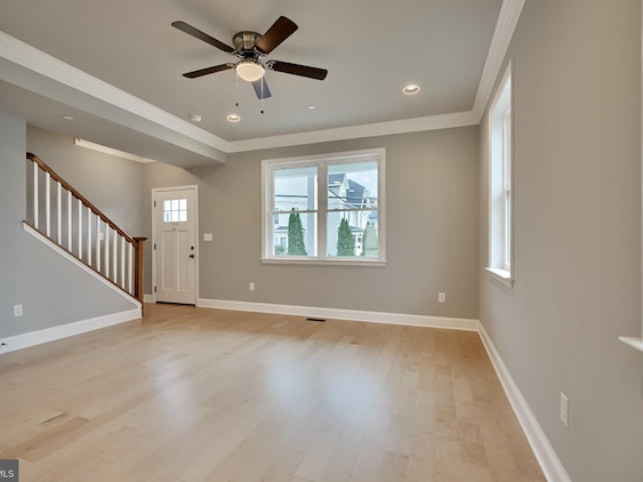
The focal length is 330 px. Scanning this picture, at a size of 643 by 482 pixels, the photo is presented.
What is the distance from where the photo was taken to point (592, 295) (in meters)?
1.25

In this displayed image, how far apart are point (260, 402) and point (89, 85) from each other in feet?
11.0

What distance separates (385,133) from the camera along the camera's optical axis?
14.9 feet

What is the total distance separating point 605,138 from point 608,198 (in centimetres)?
20

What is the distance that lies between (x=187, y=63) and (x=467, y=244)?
147 inches

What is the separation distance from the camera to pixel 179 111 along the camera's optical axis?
395cm

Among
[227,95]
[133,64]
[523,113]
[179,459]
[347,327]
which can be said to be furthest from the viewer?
[347,327]

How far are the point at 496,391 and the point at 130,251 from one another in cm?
504

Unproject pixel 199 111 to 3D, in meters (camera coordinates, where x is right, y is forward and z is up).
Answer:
(-1.52, 3.96, 1.60)

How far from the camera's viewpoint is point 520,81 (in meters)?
2.20

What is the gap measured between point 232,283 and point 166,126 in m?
2.61

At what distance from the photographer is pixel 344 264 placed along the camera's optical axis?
4.77 metres

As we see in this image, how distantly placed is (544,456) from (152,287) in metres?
6.16

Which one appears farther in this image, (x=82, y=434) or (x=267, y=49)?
(x=267, y=49)

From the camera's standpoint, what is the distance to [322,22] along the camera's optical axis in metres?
2.41

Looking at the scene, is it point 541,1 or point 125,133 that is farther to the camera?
point 125,133

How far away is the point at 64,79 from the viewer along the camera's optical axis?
2.89 metres

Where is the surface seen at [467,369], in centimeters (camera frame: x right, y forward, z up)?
(130, 298, -115)

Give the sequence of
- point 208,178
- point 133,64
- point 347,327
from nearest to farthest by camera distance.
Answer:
point 133,64 < point 347,327 < point 208,178

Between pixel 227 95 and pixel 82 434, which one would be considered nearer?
pixel 82 434

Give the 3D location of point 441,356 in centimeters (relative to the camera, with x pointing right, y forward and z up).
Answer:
(117, 328, -114)

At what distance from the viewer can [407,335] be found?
401 centimetres

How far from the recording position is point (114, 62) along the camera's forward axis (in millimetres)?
2836
